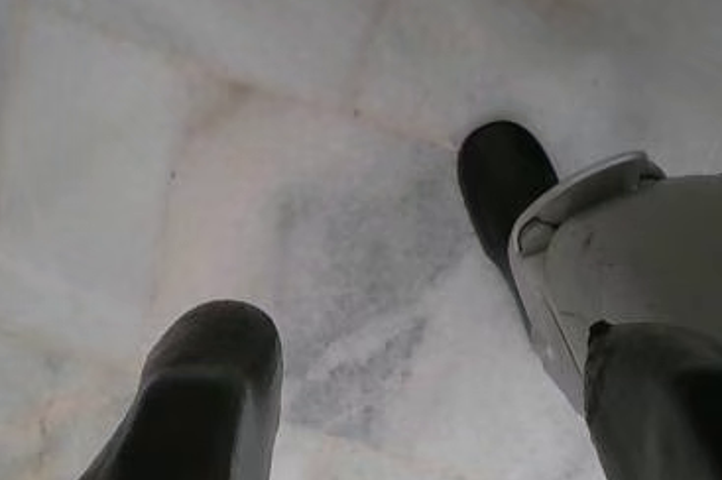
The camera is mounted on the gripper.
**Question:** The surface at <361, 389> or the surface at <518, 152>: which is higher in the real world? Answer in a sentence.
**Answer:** The surface at <518, 152> is higher.

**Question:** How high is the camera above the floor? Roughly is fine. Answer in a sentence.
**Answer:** The camera is at 64 centimeters.

